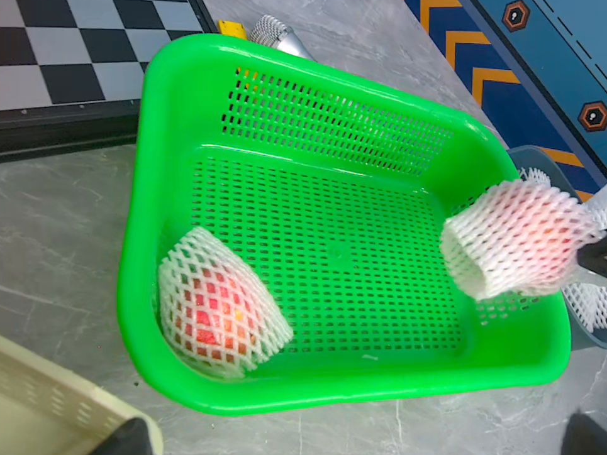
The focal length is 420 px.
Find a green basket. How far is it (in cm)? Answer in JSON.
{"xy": [317, 166], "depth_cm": 45.4}
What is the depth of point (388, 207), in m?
0.48
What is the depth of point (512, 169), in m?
0.47
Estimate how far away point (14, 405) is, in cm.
24.8
